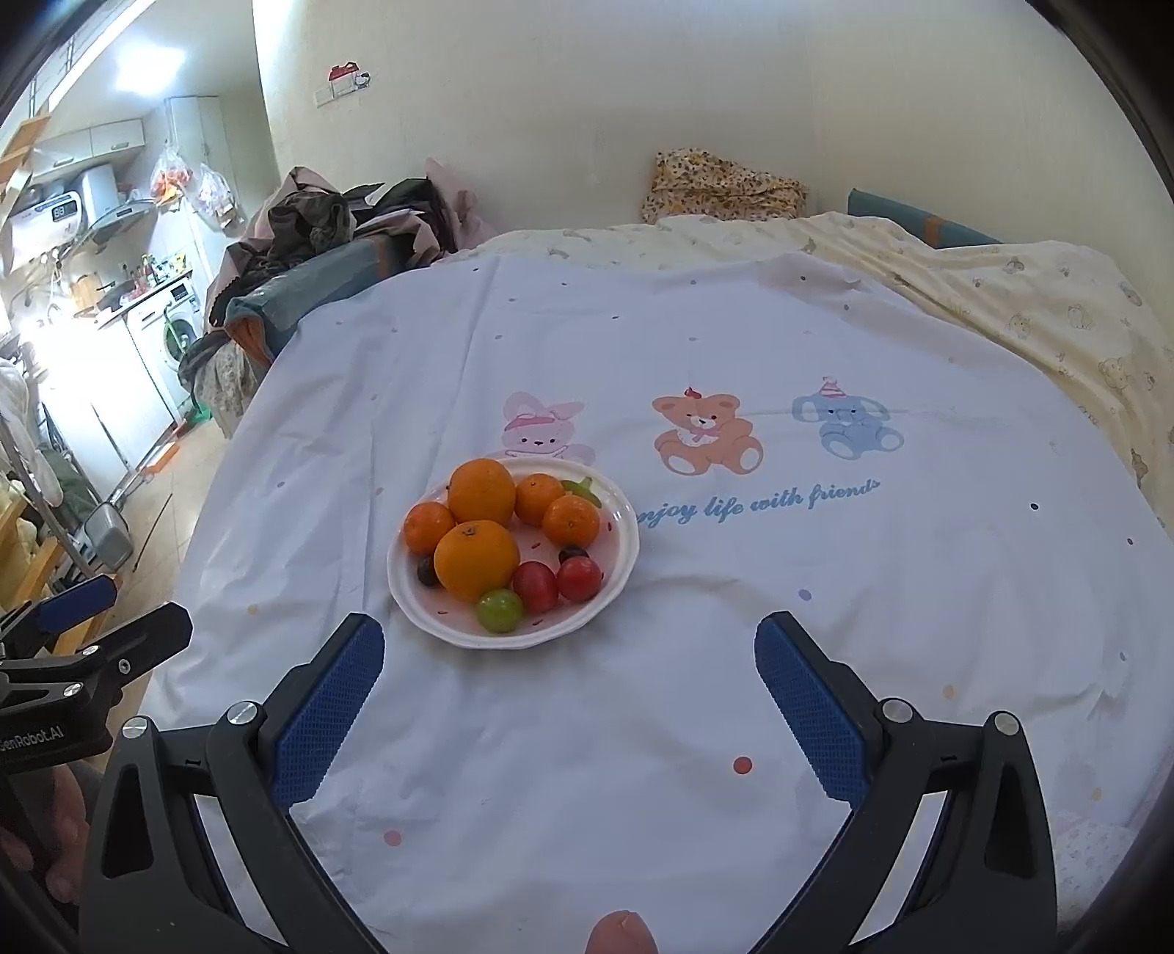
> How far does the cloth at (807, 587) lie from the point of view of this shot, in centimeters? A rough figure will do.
Along the camera's viewing axis, the cloth at (807, 587) is 29 cm out.
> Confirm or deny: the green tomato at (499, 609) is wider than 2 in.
No.
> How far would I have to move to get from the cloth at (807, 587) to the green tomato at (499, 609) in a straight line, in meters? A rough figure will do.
The straight-line distance between the cloth at (807, 587) and the green tomato at (499, 609) is 0.22 m.
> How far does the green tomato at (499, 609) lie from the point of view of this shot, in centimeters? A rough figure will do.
From where the picture was taken, the green tomato at (499, 609) is about 29 cm away.
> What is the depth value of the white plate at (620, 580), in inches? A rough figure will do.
The camera is separated from the white plate at (620, 580) by 12 in.
